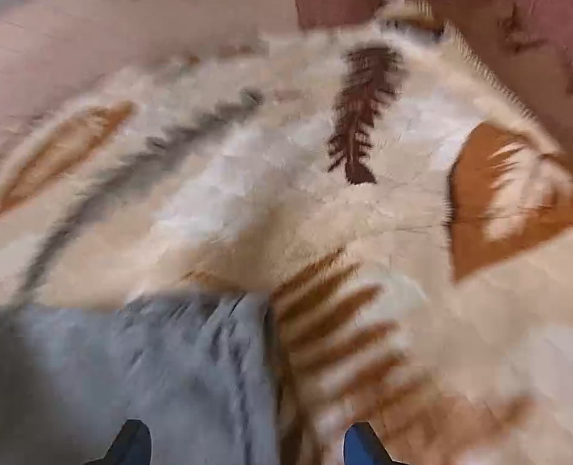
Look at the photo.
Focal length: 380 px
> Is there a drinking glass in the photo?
No, there is no drinking glass in view.
> Looking at this photo, what's the depth of the spot at (93, 384)?
~15.9 cm
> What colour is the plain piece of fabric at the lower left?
Grey
> How far from the camera would you say the spot at pixel (465, 42) is?
~35.3 cm
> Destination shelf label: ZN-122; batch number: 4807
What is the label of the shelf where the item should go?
ZN-122
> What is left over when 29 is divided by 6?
The remainder is 5.
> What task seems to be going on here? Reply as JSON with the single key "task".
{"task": "handling or arranging fabric"}
